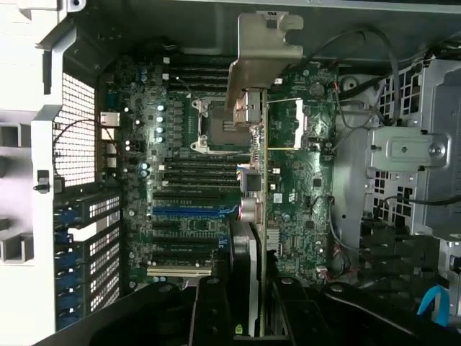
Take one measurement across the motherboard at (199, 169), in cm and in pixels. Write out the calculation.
Real size ~ 29.2 cm
Edge pixels: (114, 173), (332, 165)
Size in pixels = sqrt((332 - 114)**2 + (173 - 165)**2) = 218 px
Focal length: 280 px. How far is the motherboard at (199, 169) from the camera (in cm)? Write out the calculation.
Distance = focal length * real size / size in pixels = 280 * 29.2 / 218 = 37.5 cm
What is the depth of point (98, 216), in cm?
30.9
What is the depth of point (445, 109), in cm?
30.6
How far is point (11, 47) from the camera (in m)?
0.387
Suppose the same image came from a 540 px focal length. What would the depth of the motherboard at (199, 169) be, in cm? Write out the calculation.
Distance = focal length * real size / size in pixels = 540 * 29.2 / 218 = 72.3 cm
